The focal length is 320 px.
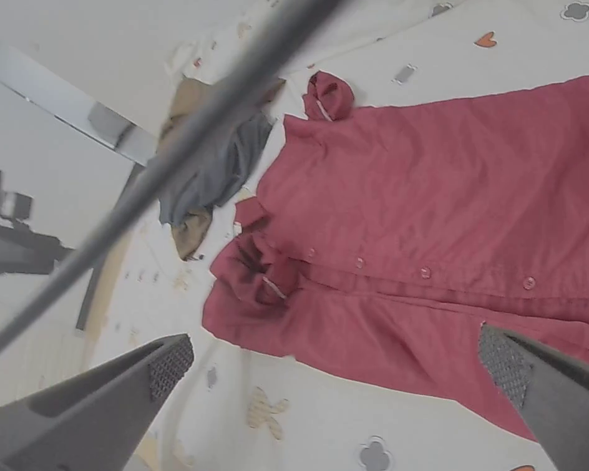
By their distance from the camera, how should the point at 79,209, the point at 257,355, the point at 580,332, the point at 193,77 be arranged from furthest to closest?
the point at 79,209 > the point at 193,77 > the point at 257,355 > the point at 580,332

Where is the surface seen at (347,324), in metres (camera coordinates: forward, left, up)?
(0.386, -0.061, -0.108)

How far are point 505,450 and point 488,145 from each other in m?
0.313

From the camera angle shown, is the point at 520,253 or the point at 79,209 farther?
the point at 79,209

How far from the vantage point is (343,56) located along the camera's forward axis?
62.3 centimetres

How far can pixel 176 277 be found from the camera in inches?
30.77

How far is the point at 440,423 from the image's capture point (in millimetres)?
275

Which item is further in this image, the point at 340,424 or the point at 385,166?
the point at 385,166

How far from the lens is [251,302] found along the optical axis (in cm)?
46.4

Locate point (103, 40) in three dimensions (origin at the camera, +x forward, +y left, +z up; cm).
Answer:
(140.6, 105.0, 97.5)

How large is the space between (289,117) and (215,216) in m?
0.297

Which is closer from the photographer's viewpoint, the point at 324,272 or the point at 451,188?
the point at 451,188

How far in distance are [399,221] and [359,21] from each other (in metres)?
0.458

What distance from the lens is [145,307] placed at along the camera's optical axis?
868mm

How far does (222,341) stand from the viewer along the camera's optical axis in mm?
562

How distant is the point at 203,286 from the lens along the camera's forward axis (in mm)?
673

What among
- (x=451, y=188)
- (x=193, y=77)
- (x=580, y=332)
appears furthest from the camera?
(x=193, y=77)

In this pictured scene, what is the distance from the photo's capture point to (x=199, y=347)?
608mm

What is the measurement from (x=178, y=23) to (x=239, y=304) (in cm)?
134.1

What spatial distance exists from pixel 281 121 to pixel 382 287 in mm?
466

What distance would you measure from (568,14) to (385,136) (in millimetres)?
321

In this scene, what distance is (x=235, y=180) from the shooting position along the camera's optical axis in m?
0.701

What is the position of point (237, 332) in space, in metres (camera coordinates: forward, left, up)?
(0.508, 0.090, -0.151)
